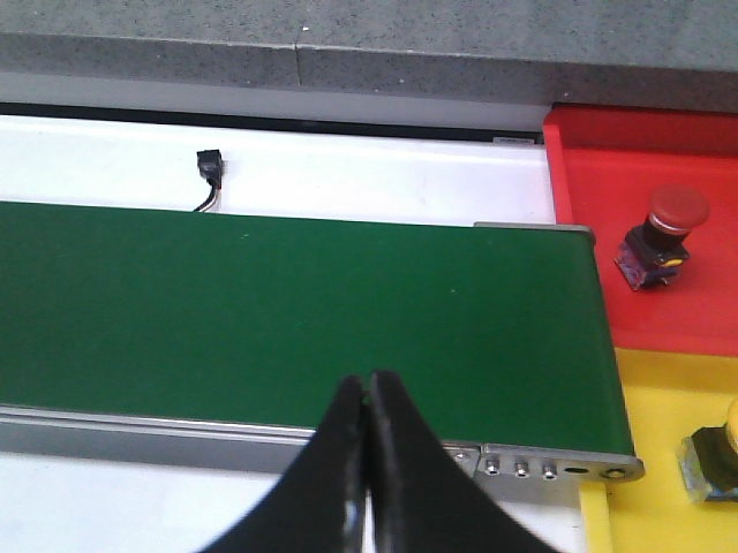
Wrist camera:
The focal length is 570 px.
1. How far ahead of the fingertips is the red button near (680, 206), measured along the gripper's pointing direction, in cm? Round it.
Approximately 27 centimetres.
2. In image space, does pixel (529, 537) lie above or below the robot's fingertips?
Pixel (529, 537) appears below the robot's fingertips in the photo.
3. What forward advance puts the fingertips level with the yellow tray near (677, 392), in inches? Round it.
Around 9 inches forward.
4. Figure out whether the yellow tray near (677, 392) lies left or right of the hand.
Right, no doubt.
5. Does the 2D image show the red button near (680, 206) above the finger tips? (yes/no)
Yes.
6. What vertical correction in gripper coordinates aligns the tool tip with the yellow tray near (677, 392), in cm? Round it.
Go 14 centimetres down.
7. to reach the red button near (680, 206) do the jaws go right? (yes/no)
Yes
